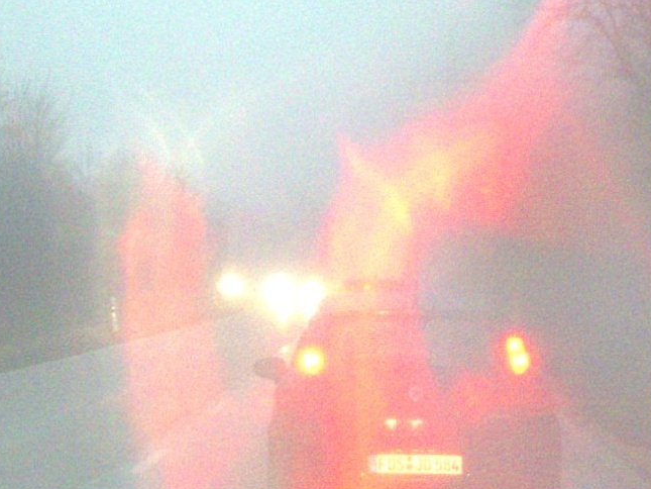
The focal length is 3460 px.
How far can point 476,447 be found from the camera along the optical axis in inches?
720

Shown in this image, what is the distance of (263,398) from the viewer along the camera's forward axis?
60.2 ft

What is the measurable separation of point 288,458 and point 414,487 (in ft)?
2.25

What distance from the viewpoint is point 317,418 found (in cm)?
1838

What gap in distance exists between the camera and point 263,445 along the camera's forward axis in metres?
18.3

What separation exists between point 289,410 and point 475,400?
0.99 m

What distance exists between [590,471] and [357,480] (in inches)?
48.9

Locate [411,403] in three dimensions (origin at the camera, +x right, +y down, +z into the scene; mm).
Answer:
(455, 835, 18237)

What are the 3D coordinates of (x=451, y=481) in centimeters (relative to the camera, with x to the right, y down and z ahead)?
(67, 124, 1829)

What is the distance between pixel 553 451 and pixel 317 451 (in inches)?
49.3

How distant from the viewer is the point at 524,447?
18.3m

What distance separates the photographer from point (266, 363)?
60.7 ft

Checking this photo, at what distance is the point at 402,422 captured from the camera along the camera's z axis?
18.2m

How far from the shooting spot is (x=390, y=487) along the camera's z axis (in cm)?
1826

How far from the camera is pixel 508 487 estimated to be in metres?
18.3

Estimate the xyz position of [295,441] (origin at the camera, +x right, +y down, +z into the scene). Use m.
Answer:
(-0.16, 1.03, 18.22)

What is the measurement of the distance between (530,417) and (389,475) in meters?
0.81
